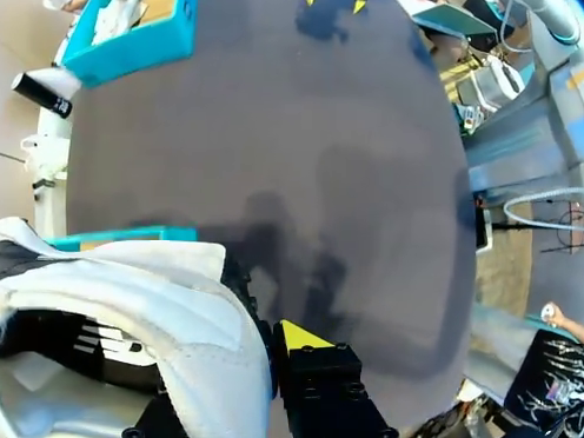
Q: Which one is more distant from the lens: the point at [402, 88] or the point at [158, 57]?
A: point at [402, 88]
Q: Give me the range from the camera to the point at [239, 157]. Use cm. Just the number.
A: 45.2
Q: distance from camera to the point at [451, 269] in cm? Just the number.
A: 48.8
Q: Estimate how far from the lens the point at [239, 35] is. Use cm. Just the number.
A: 47.0
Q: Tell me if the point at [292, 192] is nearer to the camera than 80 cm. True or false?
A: True
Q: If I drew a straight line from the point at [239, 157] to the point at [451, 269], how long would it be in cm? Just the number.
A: 52.7
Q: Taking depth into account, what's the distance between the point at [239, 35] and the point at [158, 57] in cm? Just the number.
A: 19.8
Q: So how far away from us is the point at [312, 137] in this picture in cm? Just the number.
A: 46.9
